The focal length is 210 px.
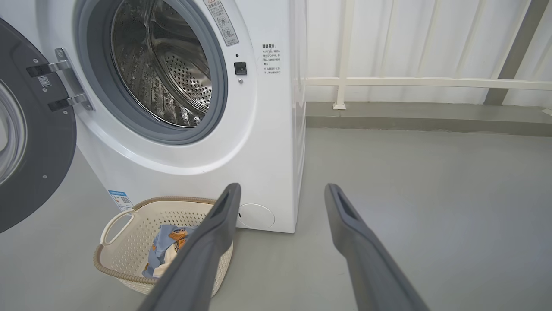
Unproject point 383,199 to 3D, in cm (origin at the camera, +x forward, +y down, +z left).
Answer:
(68.7, 14.8, -35.3)

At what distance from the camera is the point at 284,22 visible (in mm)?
308

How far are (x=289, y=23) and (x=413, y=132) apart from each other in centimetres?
101.2

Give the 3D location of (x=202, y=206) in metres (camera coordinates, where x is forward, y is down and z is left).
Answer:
(0.557, 0.137, 0.188)

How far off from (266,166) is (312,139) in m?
0.645

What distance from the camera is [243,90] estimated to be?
1.288 ft

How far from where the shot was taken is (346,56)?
1.013m

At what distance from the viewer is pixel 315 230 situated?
60.3cm

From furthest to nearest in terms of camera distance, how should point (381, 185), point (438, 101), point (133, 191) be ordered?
point (438, 101), point (381, 185), point (133, 191)

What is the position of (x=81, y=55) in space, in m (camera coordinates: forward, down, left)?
(0.405, -0.194, 0.381)

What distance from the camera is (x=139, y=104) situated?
519mm

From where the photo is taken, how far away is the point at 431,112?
106.1cm

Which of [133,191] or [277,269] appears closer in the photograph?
[277,269]

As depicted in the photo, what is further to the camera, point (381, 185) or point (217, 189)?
point (381, 185)

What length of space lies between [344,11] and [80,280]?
1332 mm

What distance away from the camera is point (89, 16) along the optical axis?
364mm

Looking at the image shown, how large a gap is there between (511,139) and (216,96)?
4.341 feet

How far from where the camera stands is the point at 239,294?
473mm

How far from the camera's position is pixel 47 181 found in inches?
16.72

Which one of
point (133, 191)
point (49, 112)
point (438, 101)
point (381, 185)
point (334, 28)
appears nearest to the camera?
point (49, 112)

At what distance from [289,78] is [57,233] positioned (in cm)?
86.7

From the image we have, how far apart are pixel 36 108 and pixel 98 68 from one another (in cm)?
13.3

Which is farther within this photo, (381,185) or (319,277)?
(381,185)
